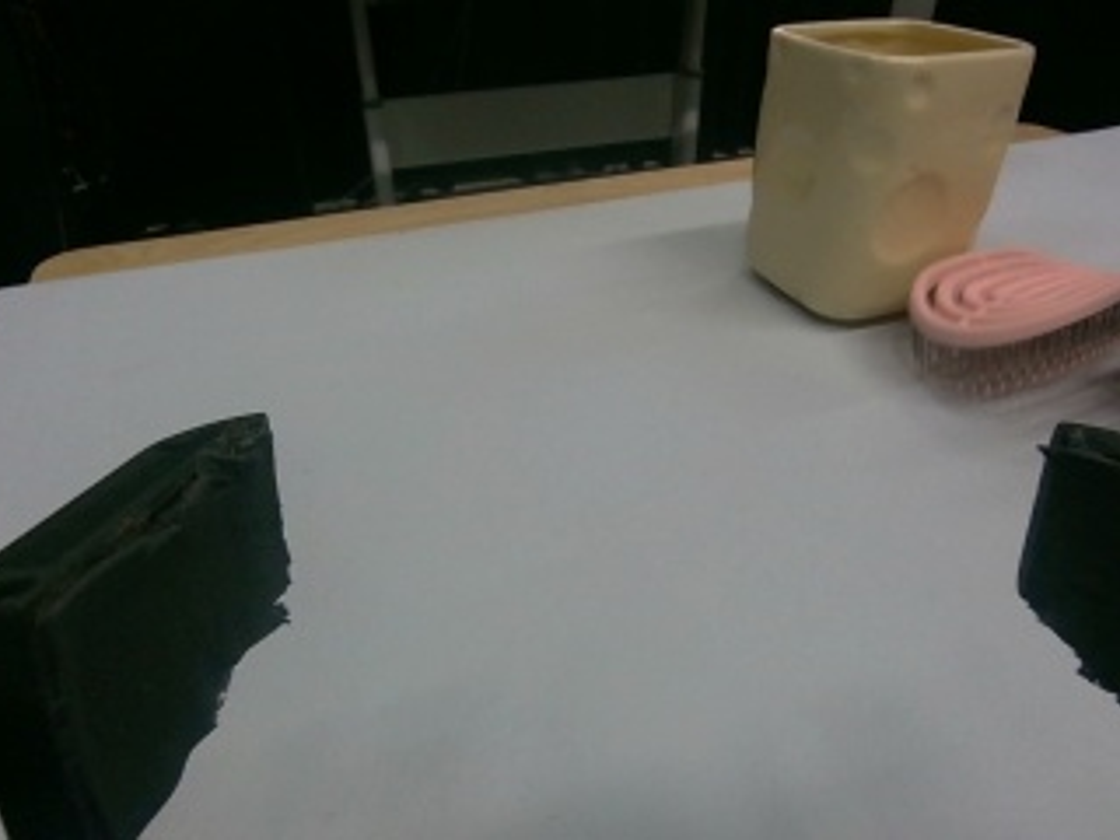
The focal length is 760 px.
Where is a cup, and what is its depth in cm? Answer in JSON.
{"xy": [894, 96], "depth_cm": 27.6}
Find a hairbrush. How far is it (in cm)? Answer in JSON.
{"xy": [1020, 313], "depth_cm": 28.2}
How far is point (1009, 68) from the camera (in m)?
0.287
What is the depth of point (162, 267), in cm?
38.6
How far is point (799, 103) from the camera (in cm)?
30.8
